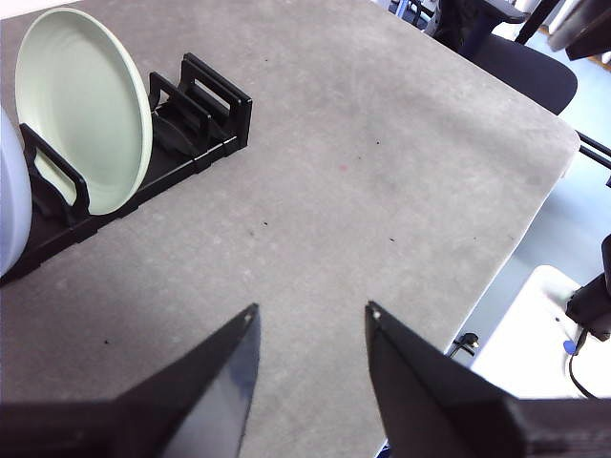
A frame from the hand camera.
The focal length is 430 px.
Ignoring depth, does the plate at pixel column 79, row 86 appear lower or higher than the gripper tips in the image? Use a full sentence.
The plate at pixel column 79, row 86 is higher in the image.

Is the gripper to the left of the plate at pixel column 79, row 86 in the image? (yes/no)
no

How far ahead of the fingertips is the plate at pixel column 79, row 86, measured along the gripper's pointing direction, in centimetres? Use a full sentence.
The fingertips would draw even with the plate at pixel column 79, row 86 after a forward move of 35.5 centimeters.

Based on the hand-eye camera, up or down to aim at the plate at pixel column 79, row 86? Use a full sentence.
For the fingers to point right at the plate at pixel column 79, row 86, the wrist-cam view says move up.

